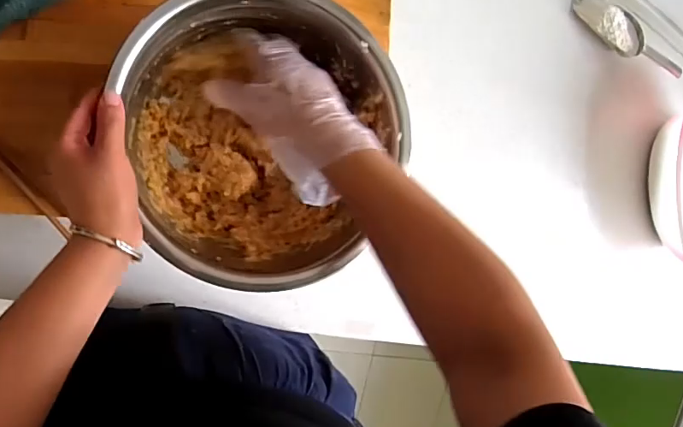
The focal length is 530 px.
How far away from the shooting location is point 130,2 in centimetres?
45.9

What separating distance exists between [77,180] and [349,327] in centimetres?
35.9

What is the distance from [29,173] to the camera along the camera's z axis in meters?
0.425

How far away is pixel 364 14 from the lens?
54.6 cm

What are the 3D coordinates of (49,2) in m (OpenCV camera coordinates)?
(-0.256, -0.214, 0.416)

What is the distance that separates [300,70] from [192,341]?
0.766 ft

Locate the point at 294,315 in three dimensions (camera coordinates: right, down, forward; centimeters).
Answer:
(-5.1, 11.1, 56.8)

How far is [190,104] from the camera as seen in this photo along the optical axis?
47.8 centimetres

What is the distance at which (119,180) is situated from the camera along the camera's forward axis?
334 millimetres

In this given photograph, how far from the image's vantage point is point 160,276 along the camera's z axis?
20.40 inches

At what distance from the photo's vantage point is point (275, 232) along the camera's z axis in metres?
0.481

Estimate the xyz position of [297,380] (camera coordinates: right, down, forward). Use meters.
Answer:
(-0.032, 0.132, 0.402)

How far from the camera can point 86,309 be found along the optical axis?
318 millimetres

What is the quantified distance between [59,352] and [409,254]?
239 mm

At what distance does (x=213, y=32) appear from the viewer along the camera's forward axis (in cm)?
46.1
